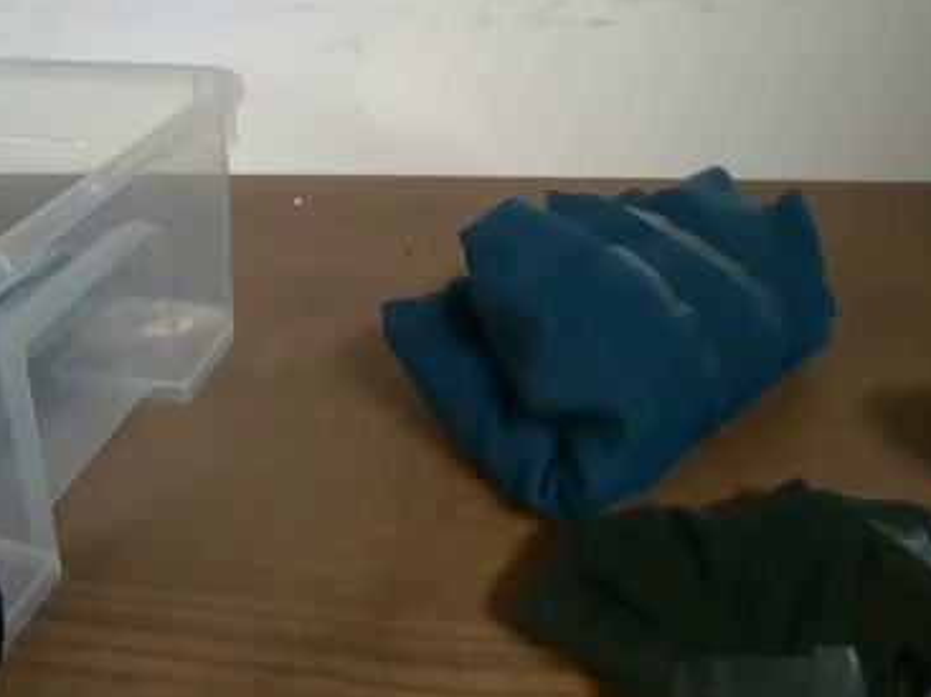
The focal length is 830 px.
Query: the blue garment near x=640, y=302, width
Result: 0.114 meters
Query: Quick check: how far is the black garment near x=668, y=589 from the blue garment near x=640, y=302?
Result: 0.101 meters
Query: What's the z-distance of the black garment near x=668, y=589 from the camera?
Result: 0.255 meters
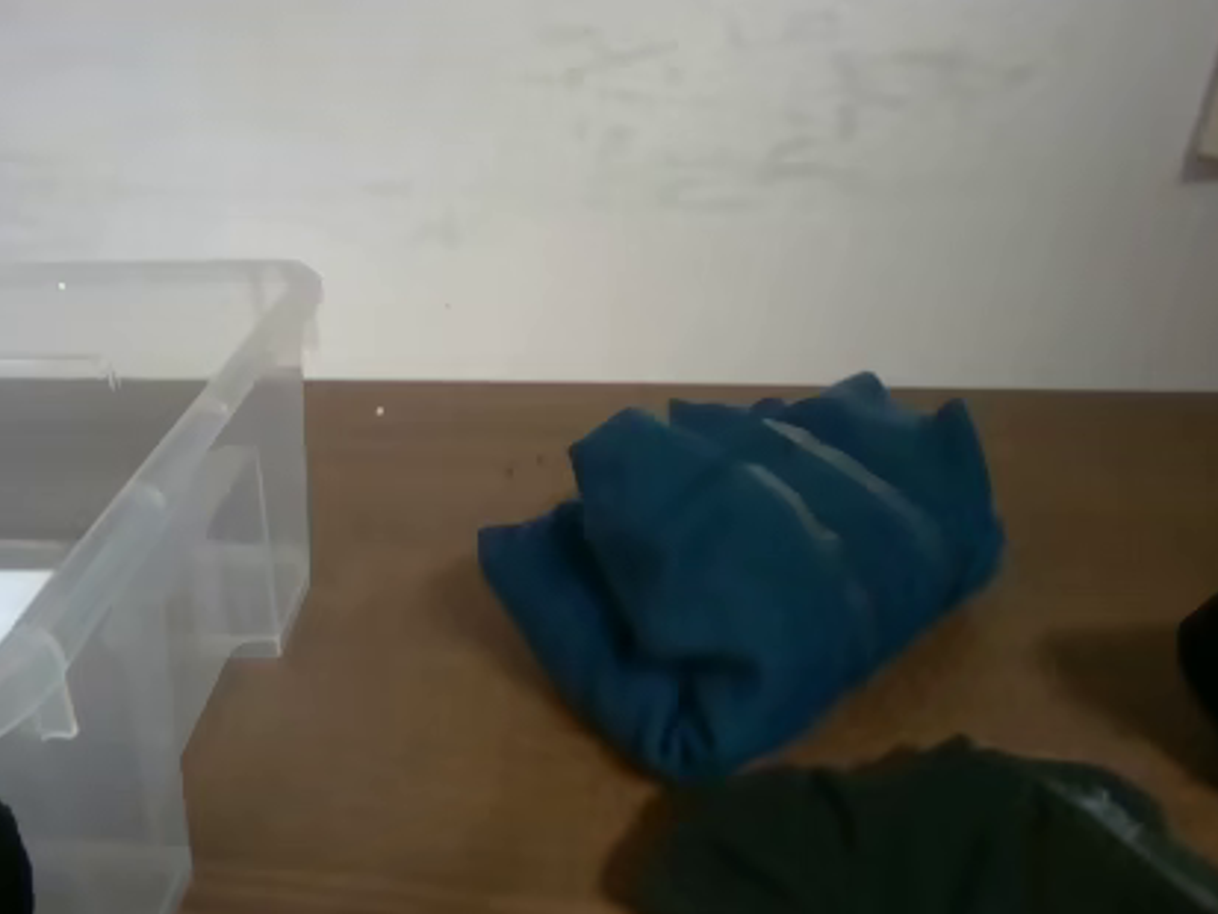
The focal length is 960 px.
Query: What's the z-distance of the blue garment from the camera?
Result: 0.304 meters
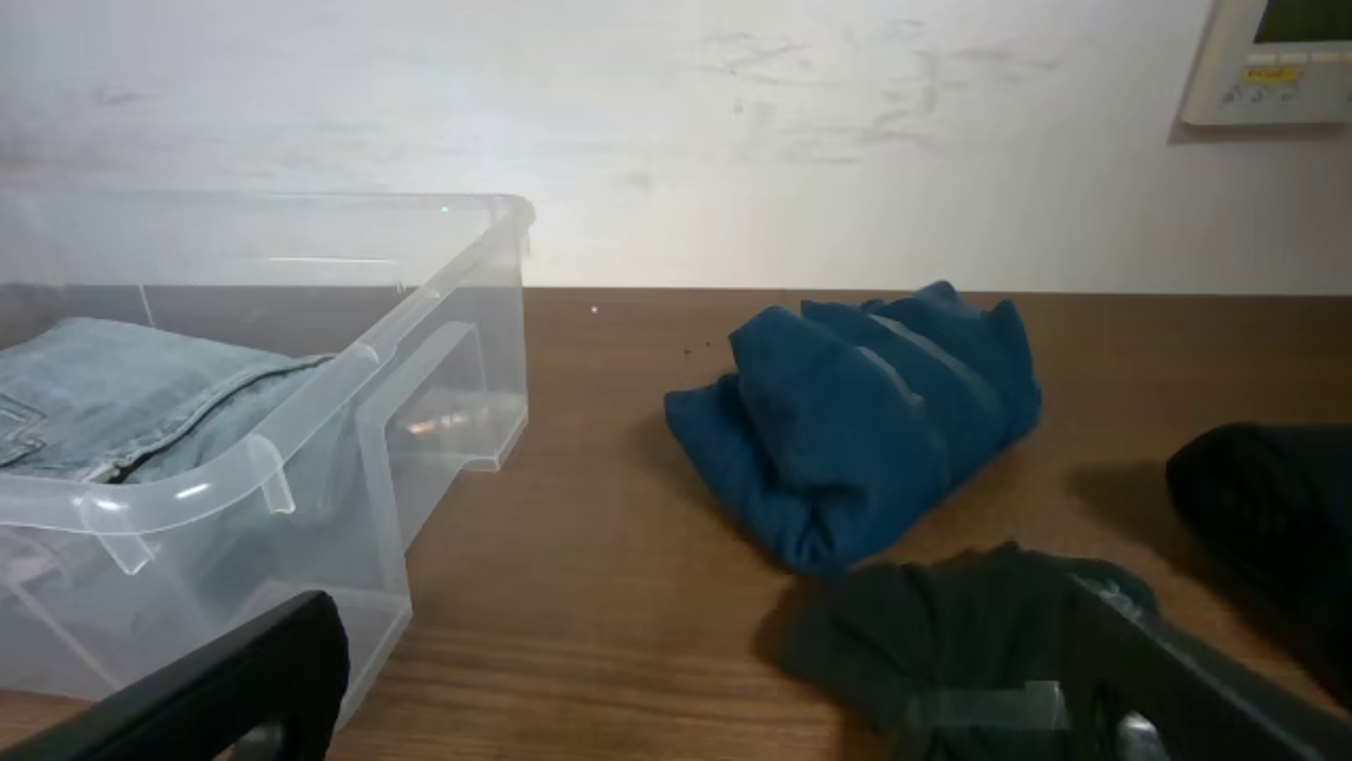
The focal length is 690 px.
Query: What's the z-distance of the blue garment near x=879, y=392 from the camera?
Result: 0.305 meters
